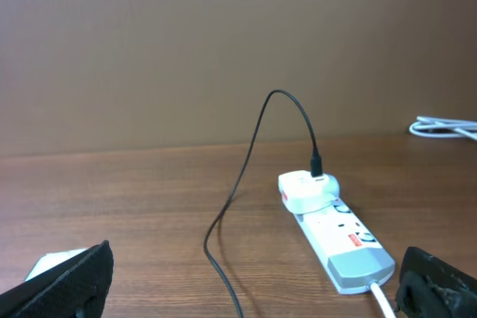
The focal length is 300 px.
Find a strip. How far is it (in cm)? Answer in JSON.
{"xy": [345, 244], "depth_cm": 31.7}
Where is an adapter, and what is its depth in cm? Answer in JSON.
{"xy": [308, 190], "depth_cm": 36.0}
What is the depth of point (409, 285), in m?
0.089
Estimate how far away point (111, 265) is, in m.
0.097
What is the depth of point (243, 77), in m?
0.592
